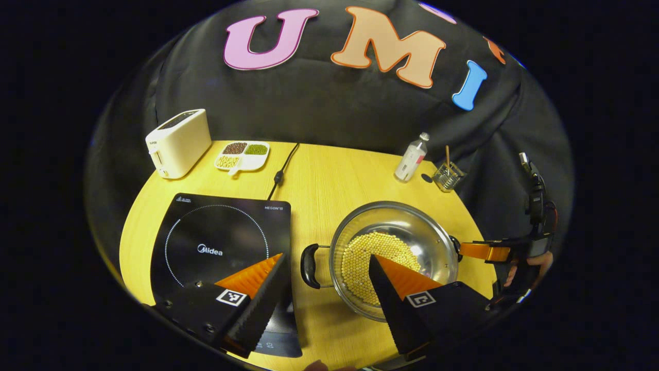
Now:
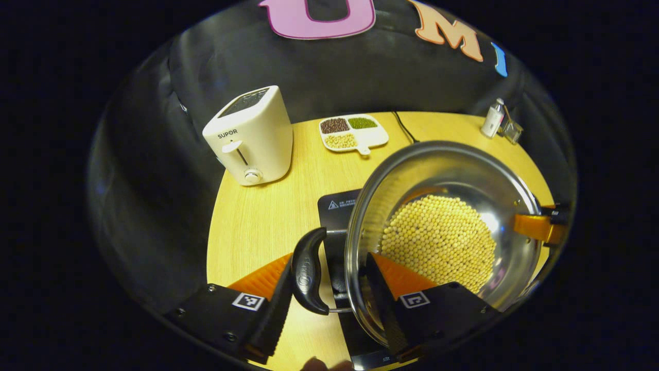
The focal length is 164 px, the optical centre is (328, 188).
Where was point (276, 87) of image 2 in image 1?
[202, 111]
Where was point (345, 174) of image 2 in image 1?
[213, 186]
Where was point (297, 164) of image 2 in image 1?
[194, 171]
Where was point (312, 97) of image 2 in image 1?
[232, 121]
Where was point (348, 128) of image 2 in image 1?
[241, 152]
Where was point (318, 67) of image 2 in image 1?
[240, 97]
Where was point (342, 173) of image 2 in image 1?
[212, 185]
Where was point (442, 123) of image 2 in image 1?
[342, 159]
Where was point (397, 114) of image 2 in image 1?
[298, 146]
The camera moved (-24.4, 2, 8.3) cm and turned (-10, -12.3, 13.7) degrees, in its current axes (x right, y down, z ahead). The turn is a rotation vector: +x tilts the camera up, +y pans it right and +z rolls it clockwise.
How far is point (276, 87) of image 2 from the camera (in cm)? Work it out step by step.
Match in image 1: (202, 111)
Lens distortion: too large to triangulate
Depth by eye: about 27.4 cm
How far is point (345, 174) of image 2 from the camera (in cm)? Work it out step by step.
Match in image 1: (213, 186)
Lens distortion: too large to triangulate
Depth by eye: about 30.5 cm
